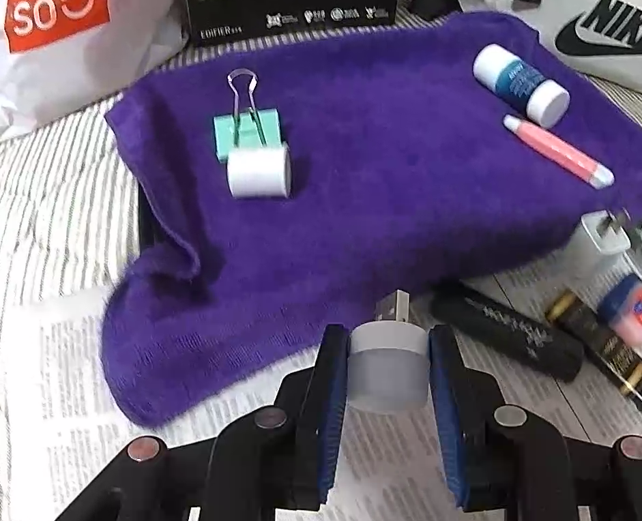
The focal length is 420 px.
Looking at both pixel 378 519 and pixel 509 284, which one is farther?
pixel 509 284

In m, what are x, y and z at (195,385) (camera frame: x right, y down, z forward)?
(-0.055, 0.054, 0.171)

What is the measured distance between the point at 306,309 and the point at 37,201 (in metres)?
0.23

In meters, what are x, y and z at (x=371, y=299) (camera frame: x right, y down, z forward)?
(0.021, 0.017, 0.178)

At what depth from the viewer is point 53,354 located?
186 millimetres

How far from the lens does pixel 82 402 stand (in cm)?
17.4

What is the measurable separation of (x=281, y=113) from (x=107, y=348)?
0.20 metres

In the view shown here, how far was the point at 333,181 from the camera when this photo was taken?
245 mm

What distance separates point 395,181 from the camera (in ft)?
0.80

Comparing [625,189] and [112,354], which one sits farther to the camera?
[625,189]

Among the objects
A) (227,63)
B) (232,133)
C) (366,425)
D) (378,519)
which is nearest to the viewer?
(378,519)

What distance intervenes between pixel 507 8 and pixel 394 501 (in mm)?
400

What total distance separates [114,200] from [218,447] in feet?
0.74

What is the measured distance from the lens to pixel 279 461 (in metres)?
0.07

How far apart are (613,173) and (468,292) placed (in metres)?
0.17

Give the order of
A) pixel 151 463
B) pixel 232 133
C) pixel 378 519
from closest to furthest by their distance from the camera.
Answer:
pixel 151 463 → pixel 378 519 → pixel 232 133

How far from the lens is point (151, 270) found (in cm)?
17.3

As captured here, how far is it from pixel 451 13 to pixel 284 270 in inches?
14.93

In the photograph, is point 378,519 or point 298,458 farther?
point 378,519

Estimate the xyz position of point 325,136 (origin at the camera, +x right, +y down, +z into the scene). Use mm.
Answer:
(1, -81, 269)

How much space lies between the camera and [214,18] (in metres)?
0.34

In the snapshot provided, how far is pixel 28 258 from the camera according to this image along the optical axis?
0.744ft

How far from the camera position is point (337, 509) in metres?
0.15
